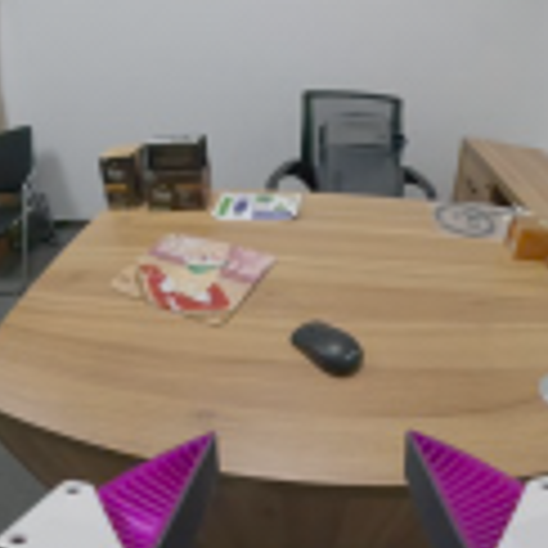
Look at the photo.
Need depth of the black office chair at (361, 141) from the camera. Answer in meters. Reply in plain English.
The camera sees the black office chair at (361, 141) at a depth of 1.47 meters.
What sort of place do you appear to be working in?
I appear to be in an office with a plain, pale wall.
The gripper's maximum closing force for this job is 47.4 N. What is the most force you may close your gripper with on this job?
I may close my gripper with at most 47.4 N.
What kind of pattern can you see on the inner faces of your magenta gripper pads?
The magenta pads have a row of parallel ridges or stripes.
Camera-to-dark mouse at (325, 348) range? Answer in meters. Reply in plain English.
The range from the camera to the dark mouse at (325, 348) is 0.52 meters.
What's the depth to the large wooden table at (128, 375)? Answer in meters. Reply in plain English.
The large wooden table at (128, 375) sits 0.52 meters from the camera.
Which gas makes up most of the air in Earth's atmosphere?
Nitrogen makes up most of Earth's atmosphere, at about 78 percent.
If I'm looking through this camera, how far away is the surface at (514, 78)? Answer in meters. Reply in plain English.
The depth of the surface at (514, 78) is 1.58 meters.
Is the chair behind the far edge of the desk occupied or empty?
That chair is empty, with nobody sitting in it.
